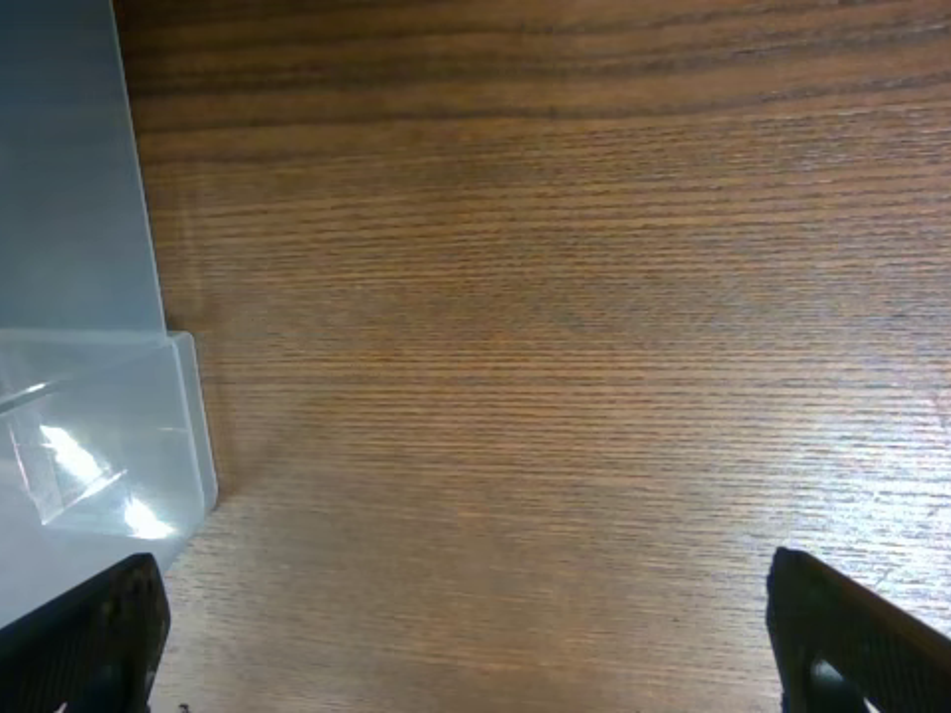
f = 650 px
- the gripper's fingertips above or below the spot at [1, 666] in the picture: Above.
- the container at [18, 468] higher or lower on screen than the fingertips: Higher.
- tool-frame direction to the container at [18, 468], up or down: Down.
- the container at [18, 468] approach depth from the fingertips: 12.1 cm.
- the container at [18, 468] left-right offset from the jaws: Left 15.8 cm.
